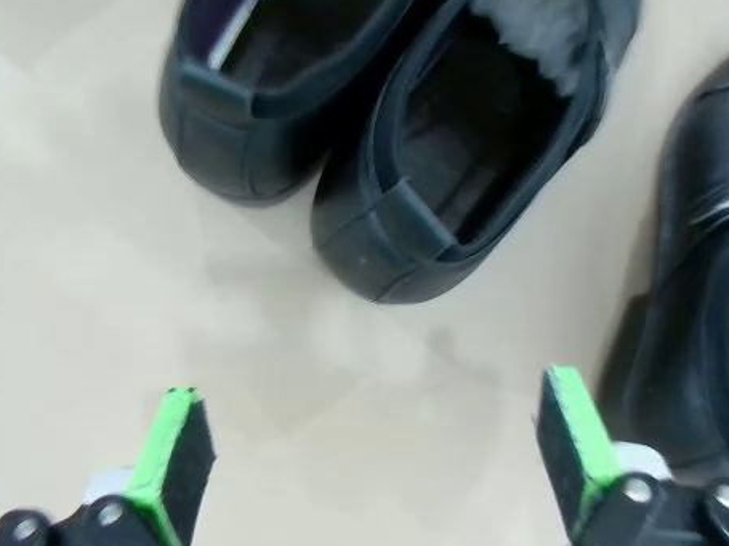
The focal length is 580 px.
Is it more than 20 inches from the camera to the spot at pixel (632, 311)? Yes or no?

No.

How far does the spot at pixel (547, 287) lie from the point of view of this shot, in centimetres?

26.1 centimetres.

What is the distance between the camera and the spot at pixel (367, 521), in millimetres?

246 millimetres.

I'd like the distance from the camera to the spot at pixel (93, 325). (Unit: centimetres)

25.7 centimetres.

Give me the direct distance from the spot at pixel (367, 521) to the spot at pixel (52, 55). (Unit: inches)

11.5 inches.

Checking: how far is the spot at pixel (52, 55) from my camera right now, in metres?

0.277 metres.

